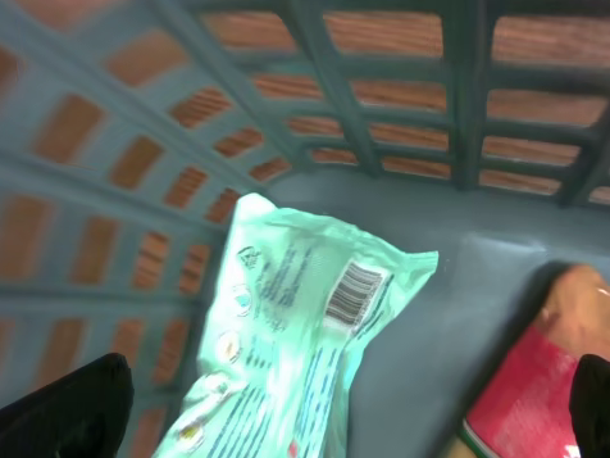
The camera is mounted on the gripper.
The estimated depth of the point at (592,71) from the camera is 74 mm.
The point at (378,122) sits 122 mm from the camera.
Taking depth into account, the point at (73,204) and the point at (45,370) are 50 mm apart.
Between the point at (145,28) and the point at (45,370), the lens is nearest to the point at (145,28).
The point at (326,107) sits 122 mm from the camera.
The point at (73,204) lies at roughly 127 mm from the camera.
